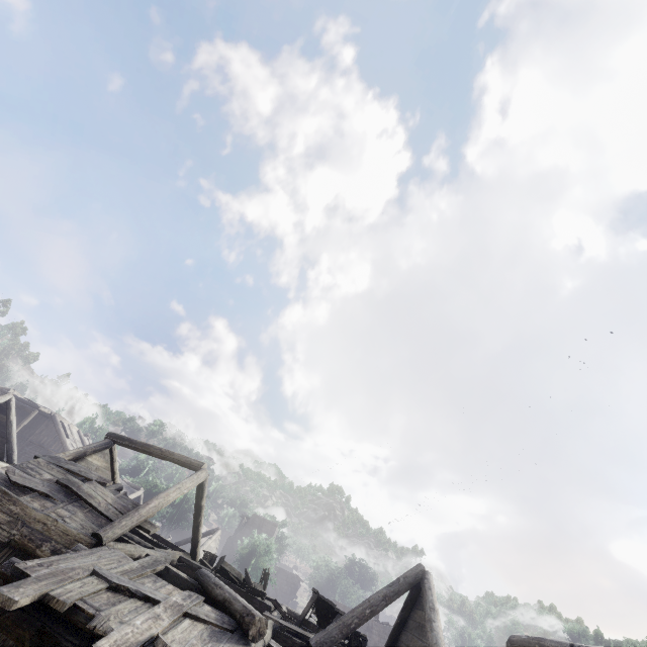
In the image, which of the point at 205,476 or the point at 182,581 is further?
the point at 205,476

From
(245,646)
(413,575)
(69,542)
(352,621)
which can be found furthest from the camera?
(413,575)

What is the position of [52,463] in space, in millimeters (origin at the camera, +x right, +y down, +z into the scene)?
(-9453, 4876, 11266)

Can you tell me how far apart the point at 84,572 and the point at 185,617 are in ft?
7.55

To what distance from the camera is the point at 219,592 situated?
28.4 feet

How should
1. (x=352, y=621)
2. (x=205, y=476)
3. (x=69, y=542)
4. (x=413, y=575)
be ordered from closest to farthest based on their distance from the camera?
(x=69, y=542) → (x=352, y=621) → (x=413, y=575) → (x=205, y=476)

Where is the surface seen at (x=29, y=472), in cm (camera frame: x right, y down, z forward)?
(-947, 481, 1043)

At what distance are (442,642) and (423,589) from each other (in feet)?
6.47

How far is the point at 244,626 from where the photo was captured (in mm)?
7070

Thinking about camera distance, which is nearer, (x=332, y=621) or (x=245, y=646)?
(x=245, y=646)

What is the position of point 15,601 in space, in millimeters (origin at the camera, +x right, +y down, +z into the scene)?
(-4977, 4487, 5230)

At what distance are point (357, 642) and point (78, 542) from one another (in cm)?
906

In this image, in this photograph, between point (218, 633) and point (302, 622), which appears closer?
point (218, 633)

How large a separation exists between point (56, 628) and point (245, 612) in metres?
3.58

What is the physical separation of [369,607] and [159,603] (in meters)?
6.53

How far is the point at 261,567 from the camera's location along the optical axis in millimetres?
37562

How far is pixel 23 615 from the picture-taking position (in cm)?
582

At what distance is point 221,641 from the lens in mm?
6566

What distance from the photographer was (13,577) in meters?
6.03

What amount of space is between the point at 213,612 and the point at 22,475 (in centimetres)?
731

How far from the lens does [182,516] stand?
137ft

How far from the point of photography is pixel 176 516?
4166cm

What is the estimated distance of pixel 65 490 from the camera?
1013cm
